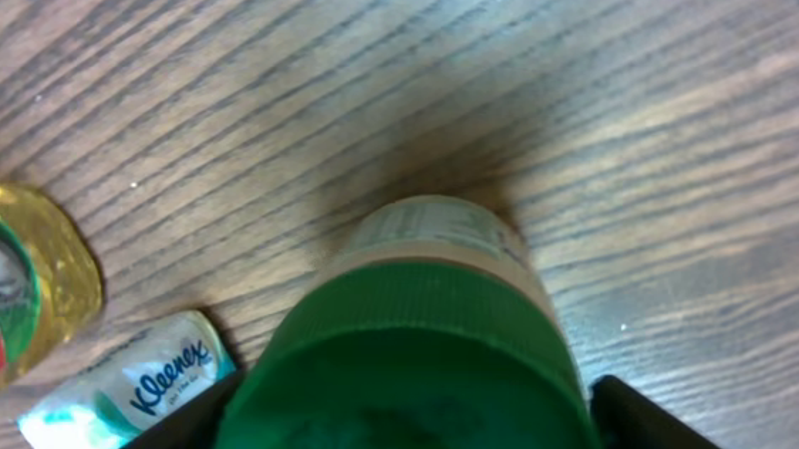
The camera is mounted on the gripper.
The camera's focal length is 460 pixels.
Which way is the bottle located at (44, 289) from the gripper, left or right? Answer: It's left for the bottle located at (44, 289).
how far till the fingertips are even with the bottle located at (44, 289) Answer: Around 4.6 centimeters forward.
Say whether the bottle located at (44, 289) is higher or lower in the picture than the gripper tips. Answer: In the picture, the bottle located at (44, 289) appears higher than the gripper tips.
